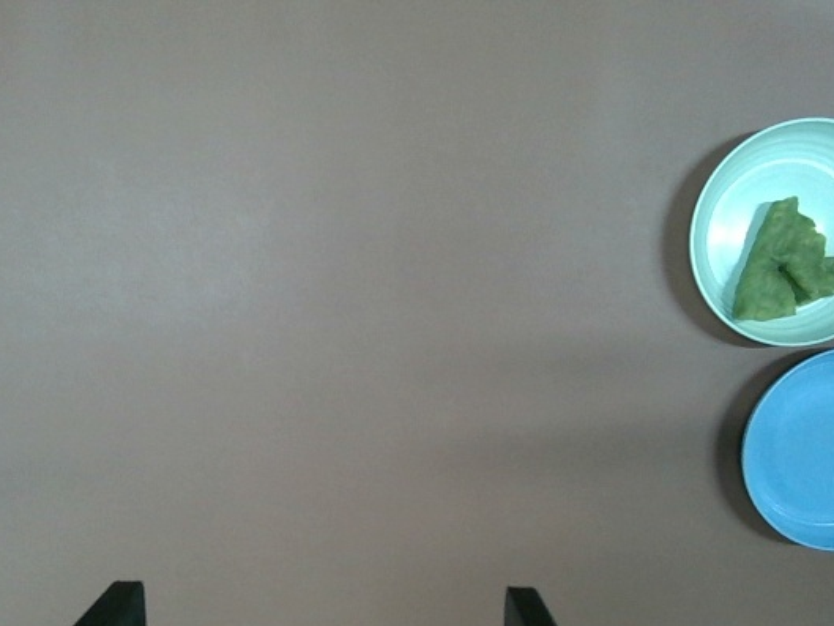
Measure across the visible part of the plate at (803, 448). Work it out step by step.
True span ≈ 17.9 cm
Edges: (803, 361), (803, 544)
Apparent span = 544 - 361 = 183 px
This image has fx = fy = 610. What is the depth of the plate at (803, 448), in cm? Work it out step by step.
Distance = focal length · true span / apparent span = 610 · 17.9 / 183 = 59.7 cm
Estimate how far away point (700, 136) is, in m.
0.551
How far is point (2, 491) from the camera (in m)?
0.609
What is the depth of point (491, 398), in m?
0.589
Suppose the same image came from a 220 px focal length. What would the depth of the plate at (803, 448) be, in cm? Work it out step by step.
Distance = focal length · true span / apparent span = 220 · 17.9 / 183 = 21.5 cm
